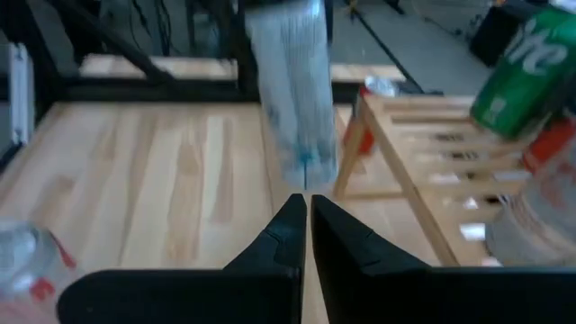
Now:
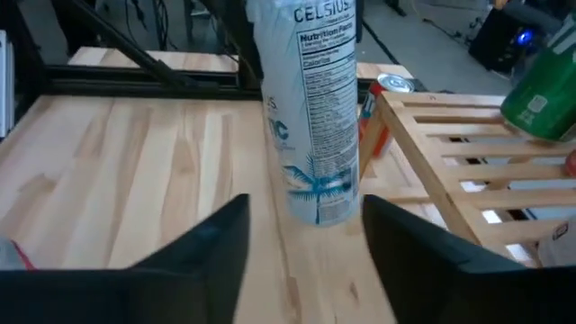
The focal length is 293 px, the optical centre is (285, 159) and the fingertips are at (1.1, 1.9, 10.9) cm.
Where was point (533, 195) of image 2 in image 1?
[490, 186]
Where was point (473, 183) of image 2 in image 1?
[440, 177]
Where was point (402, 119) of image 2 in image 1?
[380, 120]
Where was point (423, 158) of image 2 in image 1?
[396, 155]
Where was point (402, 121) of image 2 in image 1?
[380, 121]
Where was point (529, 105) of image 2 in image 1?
[492, 106]
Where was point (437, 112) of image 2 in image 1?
[413, 113]
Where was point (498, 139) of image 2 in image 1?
[467, 136]
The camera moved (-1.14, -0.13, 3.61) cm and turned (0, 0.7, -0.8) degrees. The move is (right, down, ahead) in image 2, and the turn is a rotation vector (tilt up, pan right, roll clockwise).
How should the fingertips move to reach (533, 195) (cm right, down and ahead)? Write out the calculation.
Match in image 1: (490, 186)
Lens distortion: small
Without the rotation = (490, 186) rotated by (0, -0.7, 0.8) degrees = (484, 189)
Shift in x = 484 - 533 = -49 px
Pixels from centre = 484 - 285 = 199 px
Depth = (focal length * move right - pixels from centre * move ahead) / shift = (293 * (-1.14) - 199 * 3.61) / (-49) = (-334.02 - 718.39) / (-49) = -1052.41 / (-49) = 21.5 cm
Right of the camera: about 18.5 cm
Down from the camera: about 2.7 cm
Offset = (right, down, depth) - fingertips = (18.5, 2.7, 21.5) - (1.1, 1.9, 10.9) = (17.4, 0.8, 10.6) cm
Would the fingertips close on that exact spot? no
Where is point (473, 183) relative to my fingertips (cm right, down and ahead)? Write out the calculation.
Match in image 1: (440, 177)
Lens distortion: small
Without the rotation = (440, 177) rotated by (0, -0.7, 0.8) degrees = (435, 179)
Shift in x = 435 - 473 = -38 px
Pixels from centre = 435 - 285 = 150 px
Depth = (focal length * move right - pixels from centre * move ahead) / shift = (293 * (-1.14) - 150 * 3.61) / (-38) = (-334.02 - 541.5) / (-38) = -875.52 / (-38) = 23.0 cm
Right of the camera: about 14.9 cm
Down from the camera: about 1.9 cm
Offset = (right, down, depth) - fingertips = (14.9, 1.9, 23.0) - (1.1, 1.9, 10.9) = (13.8, 0.0, 12.1) cm
Would the fingertips close on that exact spot? no
